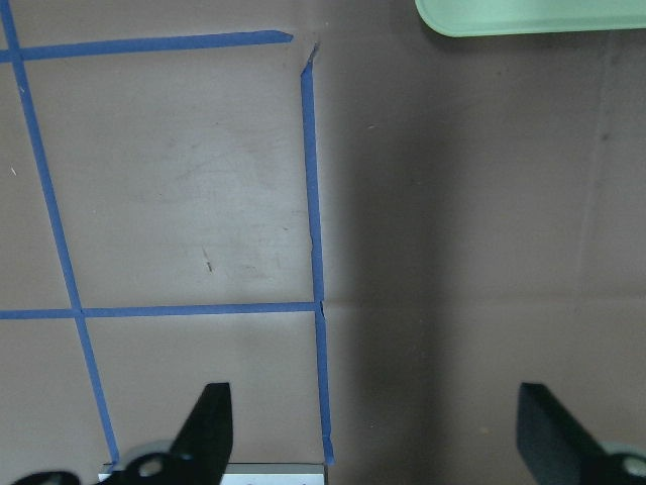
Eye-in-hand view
Between the spot at pixel (411, 123) and the spot at pixel (95, 310), how far is it (cm)? Digits only. Answer: 34.5
Which one is more distant from the lens: the spot at pixel (95, 310) or the spot at pixel (437, 51)? Answer: spot at pixel (95, 310)
Judging from the image, how far is the spot at pixel (318, 233) from the spot at pixel (554, 336) (cm)? Digits only. Answer: 24.4
